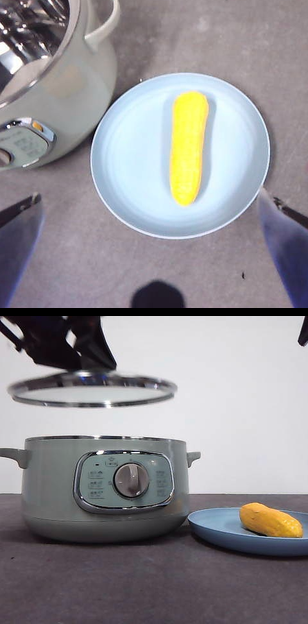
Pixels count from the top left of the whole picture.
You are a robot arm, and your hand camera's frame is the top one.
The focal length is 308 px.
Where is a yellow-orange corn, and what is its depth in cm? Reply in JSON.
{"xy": [188, 147], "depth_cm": 32.8}
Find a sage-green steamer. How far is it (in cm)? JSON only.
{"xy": [75, 81], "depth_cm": 31.8}
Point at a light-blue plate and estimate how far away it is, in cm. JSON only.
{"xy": [127, 165], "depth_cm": 37.1}
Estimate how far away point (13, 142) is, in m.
0.307
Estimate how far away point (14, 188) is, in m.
0.393
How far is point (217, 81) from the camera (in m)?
0.372
